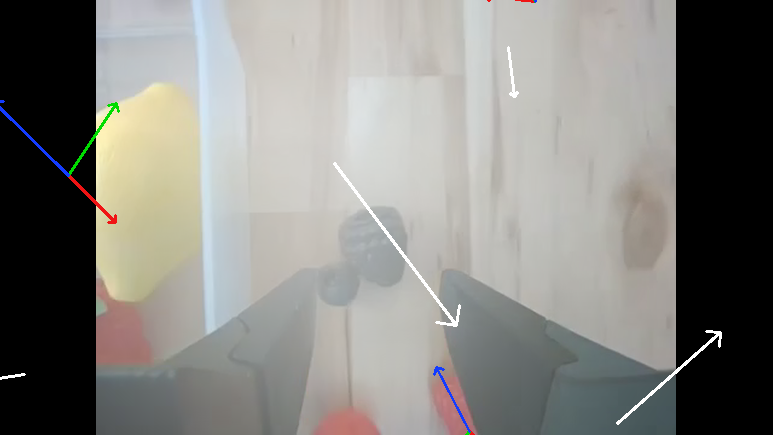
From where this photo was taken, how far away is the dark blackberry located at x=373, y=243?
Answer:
12.1cm.
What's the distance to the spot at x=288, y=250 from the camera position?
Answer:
It's roughly 13.8cm from the lens.
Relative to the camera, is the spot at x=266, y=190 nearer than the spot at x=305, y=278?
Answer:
No
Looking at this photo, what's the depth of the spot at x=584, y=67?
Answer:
15.3cm from the camera.
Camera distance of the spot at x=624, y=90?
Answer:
About 15.4cm.
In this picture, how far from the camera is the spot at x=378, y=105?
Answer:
Around 14.4cm.
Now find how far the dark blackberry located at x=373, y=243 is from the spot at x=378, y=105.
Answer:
~5.4cm
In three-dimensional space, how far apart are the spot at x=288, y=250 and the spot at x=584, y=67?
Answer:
Close to 12.9cm.
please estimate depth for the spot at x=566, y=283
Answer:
It's 14.8cm away.
